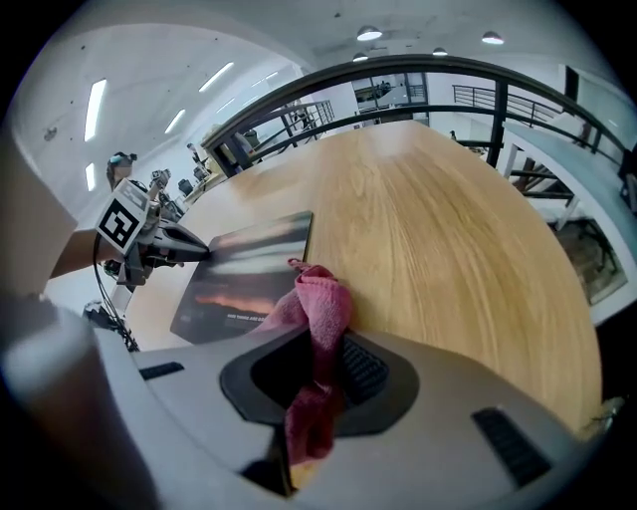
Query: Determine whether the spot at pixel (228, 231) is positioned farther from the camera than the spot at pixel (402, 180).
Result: Yes.
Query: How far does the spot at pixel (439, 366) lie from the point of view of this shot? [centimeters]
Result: 4.3 centimeters.
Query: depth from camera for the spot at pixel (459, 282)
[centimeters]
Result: 9.2 centimeters.
